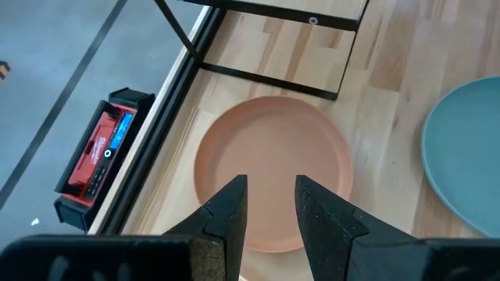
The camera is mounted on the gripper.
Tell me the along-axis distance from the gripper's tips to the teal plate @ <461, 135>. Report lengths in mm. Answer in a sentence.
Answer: Along the tool axis, the teal plate @ <461, 135> sits beyond the tool tip by 177 mm.
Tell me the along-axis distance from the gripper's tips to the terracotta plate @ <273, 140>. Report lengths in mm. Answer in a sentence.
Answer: Along the tool axis, the terracotta plate @ <273, 140> sits beyond the tool tip by 209 mm.
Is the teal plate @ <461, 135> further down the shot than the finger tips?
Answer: No.
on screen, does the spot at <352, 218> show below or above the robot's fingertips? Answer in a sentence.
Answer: In the shot, the spot at <352, 218> is below the robot's fingertips.
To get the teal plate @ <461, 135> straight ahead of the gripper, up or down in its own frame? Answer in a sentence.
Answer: In gripper coordinates, the vertical direction toward the teal plate @ <461, 135> is down.
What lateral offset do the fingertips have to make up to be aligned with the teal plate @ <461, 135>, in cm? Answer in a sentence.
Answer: Laterally, the teal plate @ <461, 135> lies away from the gripper tips by 23.0 cm to the right.
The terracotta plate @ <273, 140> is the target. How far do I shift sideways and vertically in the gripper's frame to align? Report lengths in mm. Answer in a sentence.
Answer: To line the gripper up with the terracotta plate @ <273, 140> in its own frame, it should move 18 mm to the right and 53 mm down.
